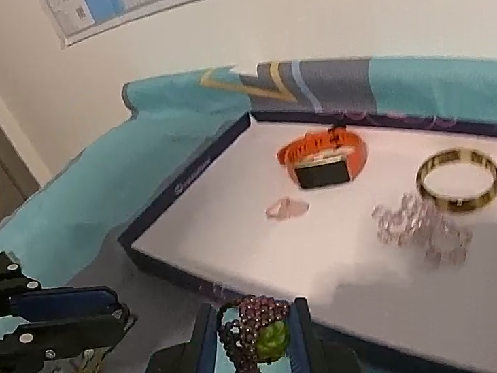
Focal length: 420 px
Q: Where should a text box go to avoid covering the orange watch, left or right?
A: left
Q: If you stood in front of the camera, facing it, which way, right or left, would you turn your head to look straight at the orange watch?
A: left
